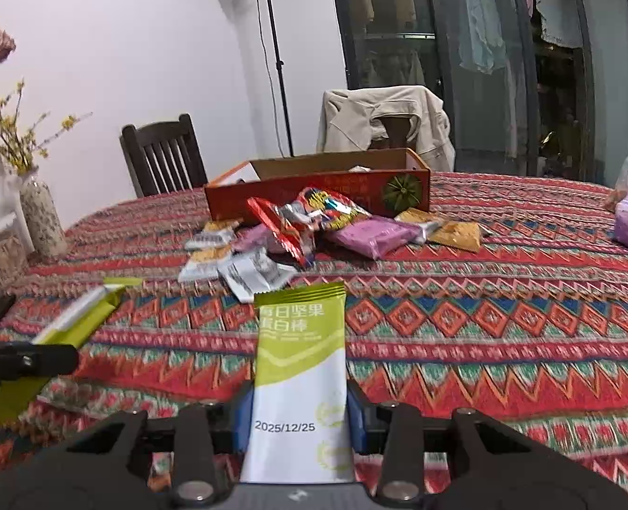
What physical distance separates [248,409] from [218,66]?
1860 mm

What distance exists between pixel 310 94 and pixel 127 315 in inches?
73.83

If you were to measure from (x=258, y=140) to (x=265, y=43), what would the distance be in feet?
2.043

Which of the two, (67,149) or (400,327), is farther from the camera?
(67,149)

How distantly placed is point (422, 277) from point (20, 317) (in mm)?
508

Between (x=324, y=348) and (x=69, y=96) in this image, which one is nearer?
(x=324, y=348)

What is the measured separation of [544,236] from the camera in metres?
0.394

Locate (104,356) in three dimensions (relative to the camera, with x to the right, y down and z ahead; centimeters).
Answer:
(-18.7, 8.5, 26.1)

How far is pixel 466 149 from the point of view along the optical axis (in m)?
2.121

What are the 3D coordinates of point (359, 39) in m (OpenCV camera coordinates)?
(0.285, -1.344, 1.846)

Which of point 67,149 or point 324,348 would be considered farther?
point 67,149

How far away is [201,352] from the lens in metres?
0.257

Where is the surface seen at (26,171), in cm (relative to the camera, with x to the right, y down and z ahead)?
(-55.5, -19.1, 50.0)

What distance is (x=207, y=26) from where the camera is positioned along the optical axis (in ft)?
4.669

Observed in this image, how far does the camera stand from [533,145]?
6.003 feet

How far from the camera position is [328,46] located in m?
1.786

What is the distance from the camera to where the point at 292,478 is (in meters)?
0.091

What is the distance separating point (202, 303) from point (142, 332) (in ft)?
0.215

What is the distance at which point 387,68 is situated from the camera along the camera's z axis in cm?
191.1

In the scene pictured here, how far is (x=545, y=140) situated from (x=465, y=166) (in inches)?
67.93

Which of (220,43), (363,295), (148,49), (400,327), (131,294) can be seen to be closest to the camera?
(400,327)

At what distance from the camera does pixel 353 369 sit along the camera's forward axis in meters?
0.224

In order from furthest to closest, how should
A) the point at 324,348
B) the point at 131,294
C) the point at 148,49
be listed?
the point at 148,49 → the point at 131,294 → the point at 324,348
